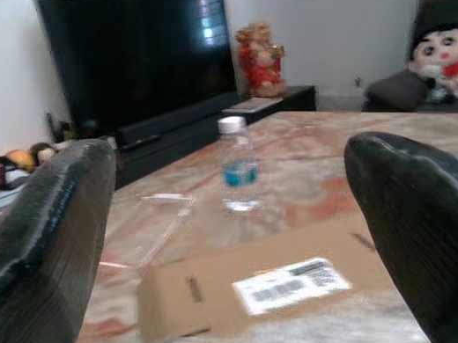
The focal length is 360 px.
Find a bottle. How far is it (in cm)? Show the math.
Location: (240, 168)
Opposite edges: (235, 116), (242, 210)
Size in pixels = sqrt((242 - 235)^2 + (210 - 116)^2) = 94 px
Physical size ≈ 13.7 cm
Depth = focal length * physical size / size in pixels = 360 * 13.7 / 94 = 52.5 cm
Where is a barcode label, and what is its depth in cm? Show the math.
Location: (284, 287)
Opposite edges: (241, 299), (336, 271)
Size in pixels = sqrt((336 - 241)^2 + (299 - 271)^2) = 99 px
Physical size ≈ 9.8 cm
Depth = focal length * physical size / size in pixels = 360 * 9.8 / 99 = 35.6 cm
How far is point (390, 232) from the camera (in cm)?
8.0
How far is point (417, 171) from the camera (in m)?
0.071
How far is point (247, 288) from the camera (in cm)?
34.7
